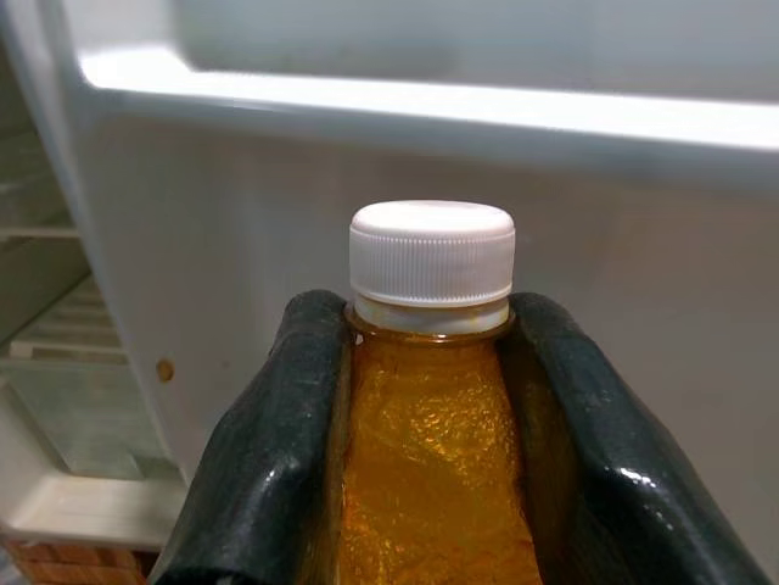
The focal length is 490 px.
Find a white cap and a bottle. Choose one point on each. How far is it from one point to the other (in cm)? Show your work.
White cap: at (430, 254), depth ≈ 7.2 cm
Bottle: at (425, 475), depth ≈ 7.7 cm
Difference in the image plane ≈ 3.5 cm
Depth difference = 7.7 - 7.2 = 0.5 cm
Straight-line distance = √(difference in the image plane² + depth difference²) = √(3.5² + 0.5²) = 3.5 cm
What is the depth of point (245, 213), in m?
0.26
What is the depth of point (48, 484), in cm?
70.7
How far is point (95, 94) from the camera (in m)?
0.19
